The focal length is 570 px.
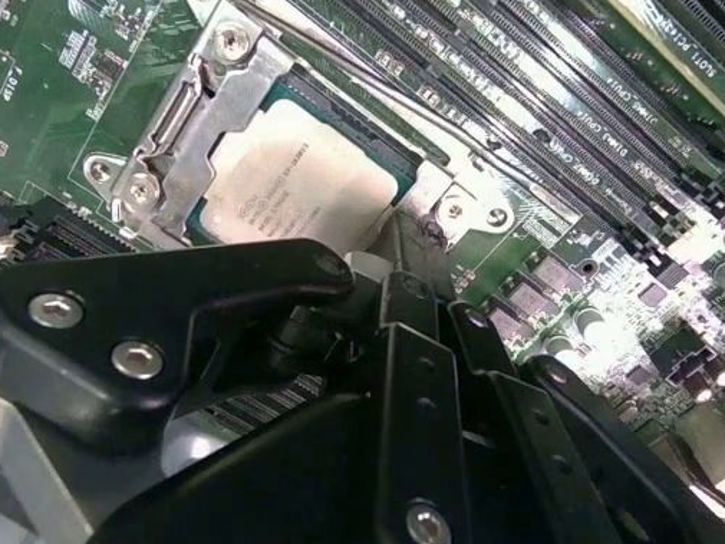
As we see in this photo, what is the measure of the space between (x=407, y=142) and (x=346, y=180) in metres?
0.018

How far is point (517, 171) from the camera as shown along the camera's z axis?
15.3 cm

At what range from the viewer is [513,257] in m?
0.165

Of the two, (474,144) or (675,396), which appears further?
(675,396)

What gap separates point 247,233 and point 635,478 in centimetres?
10.9

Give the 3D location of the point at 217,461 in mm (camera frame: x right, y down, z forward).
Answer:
(-17, 23, 68)

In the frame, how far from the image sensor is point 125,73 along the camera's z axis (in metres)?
0.146

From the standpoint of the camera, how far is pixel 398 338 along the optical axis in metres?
0.096

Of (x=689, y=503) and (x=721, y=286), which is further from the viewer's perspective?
(x=721, y=286)

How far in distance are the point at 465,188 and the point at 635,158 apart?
0.045m

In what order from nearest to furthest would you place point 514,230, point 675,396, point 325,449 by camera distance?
point 325,449 → point 514,230 → point 675,396

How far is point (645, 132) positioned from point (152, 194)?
0.131m

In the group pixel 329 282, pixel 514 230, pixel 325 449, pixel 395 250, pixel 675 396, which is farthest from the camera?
pixel 675 396

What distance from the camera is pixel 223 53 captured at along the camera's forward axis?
13.8cm

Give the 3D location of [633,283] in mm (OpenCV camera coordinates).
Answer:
(81, 3, 168)

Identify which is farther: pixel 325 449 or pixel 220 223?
pixel 220 223

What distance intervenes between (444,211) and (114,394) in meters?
0.106

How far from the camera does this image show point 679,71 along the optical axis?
0.449 ft

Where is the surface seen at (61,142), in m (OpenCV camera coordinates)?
(-0.082, -0.035, 0.154)

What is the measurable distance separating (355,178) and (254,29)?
0.043 meters

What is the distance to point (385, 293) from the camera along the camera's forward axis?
0.374 feet

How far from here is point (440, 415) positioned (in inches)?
3.22

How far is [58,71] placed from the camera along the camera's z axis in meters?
0.146
